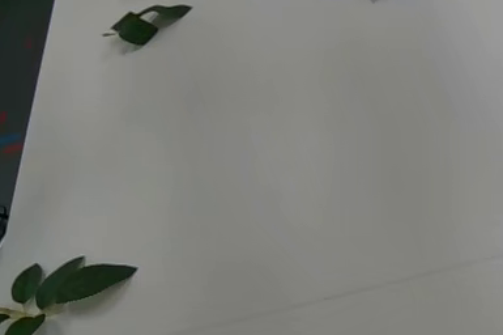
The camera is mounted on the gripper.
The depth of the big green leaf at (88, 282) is 47.6 centimeters.
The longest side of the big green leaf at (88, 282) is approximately 7.3 centimeters.
